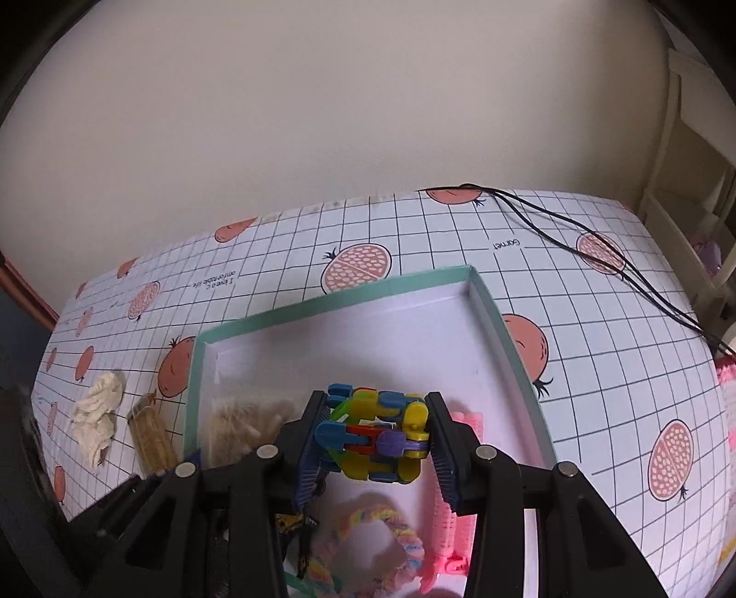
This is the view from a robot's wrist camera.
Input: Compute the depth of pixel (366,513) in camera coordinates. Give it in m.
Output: Its depth is about 0.138 m.
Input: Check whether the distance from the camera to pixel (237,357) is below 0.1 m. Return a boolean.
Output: False
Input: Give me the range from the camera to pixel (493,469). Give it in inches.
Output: It's about 2.8 in away.
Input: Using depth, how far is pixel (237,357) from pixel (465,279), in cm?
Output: 19.8 cm
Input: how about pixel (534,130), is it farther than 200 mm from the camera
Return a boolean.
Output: True
